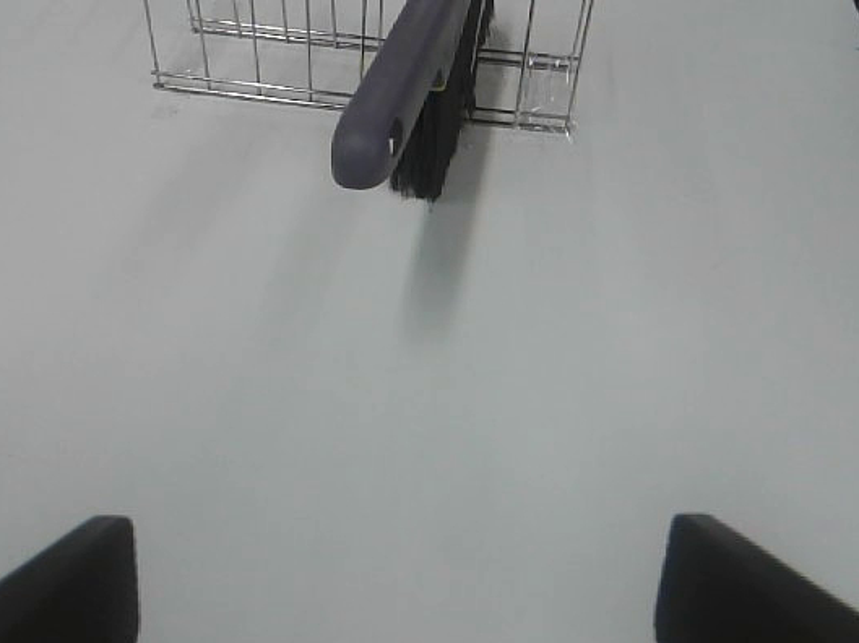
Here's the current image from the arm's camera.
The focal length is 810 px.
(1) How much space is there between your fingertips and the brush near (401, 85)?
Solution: 292 millimeters
